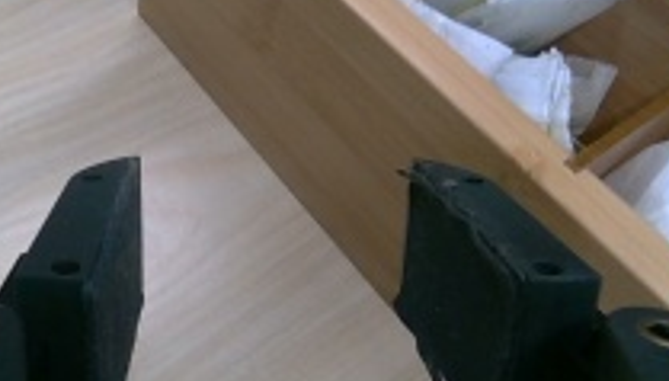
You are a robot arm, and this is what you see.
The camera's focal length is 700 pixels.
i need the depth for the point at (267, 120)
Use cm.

21.5 cm

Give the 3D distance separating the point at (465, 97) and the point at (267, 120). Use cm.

7.6 cm

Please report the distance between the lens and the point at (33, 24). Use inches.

9.3 in

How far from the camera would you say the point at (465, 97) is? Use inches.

6.2 in

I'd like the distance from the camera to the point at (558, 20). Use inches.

7.8 in

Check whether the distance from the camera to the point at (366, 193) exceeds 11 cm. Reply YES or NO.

YES

